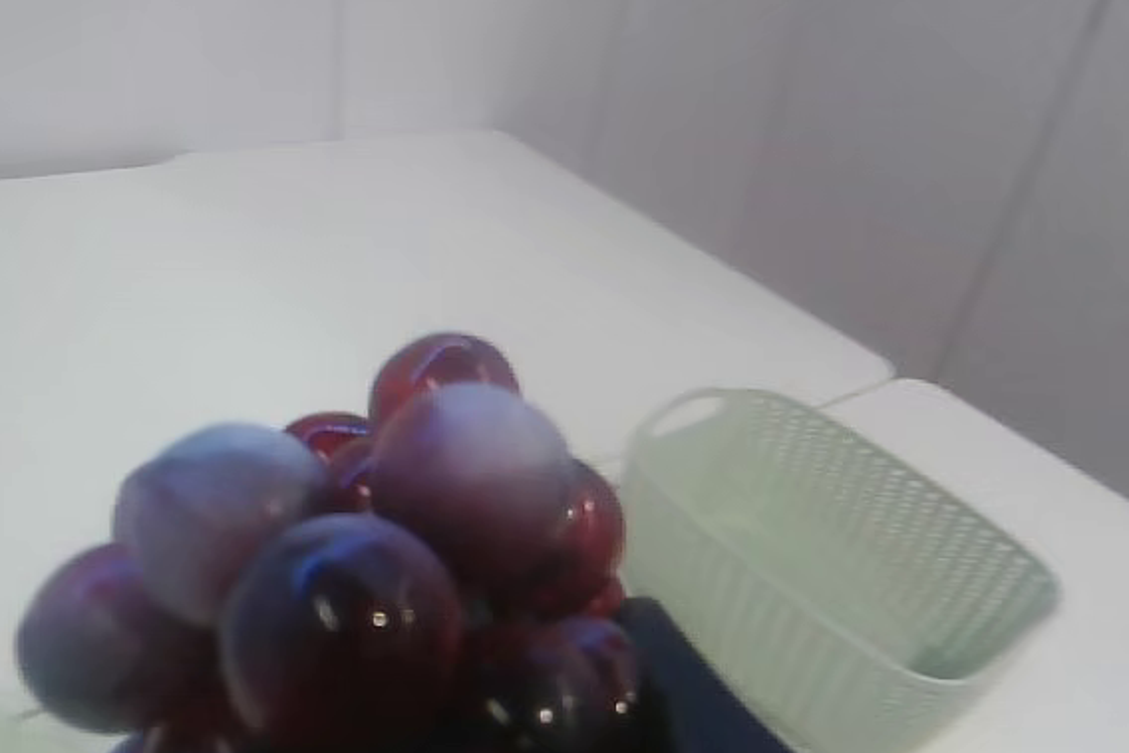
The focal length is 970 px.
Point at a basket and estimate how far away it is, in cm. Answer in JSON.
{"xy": [851, 583], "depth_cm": 56.9}
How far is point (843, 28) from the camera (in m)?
1.279
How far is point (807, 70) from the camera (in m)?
1.330
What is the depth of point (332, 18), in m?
0.891
